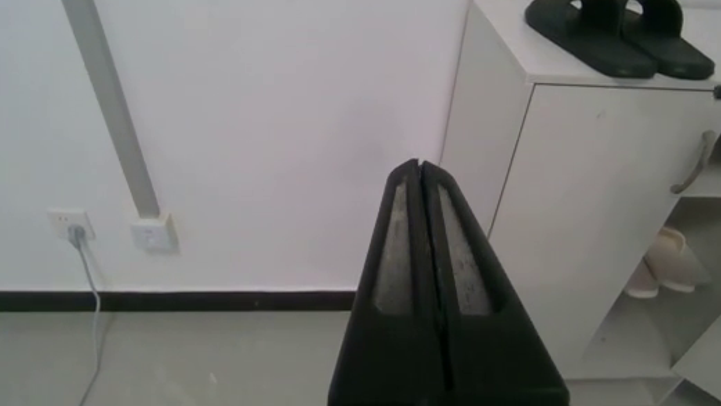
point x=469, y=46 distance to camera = 682mm
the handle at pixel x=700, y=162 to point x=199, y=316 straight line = 1047mm
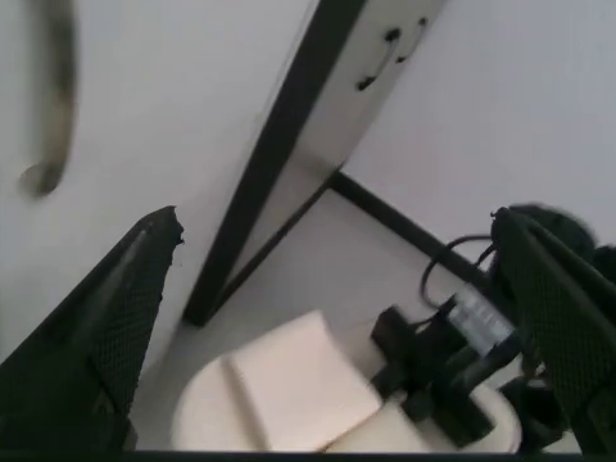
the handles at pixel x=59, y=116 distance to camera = 198mm
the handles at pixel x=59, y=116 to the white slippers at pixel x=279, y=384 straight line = 210mm
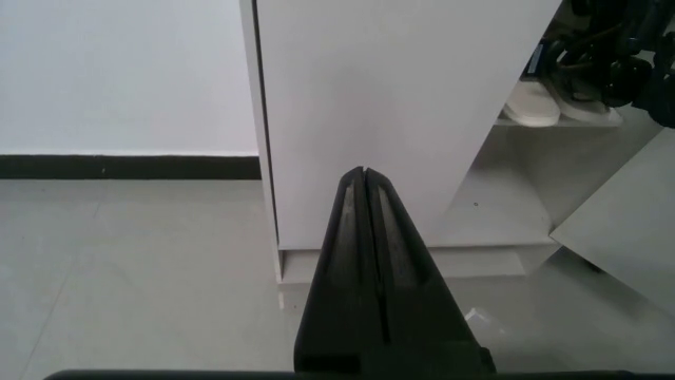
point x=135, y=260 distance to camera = 661mm
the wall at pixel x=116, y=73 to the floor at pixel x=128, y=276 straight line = 367mm
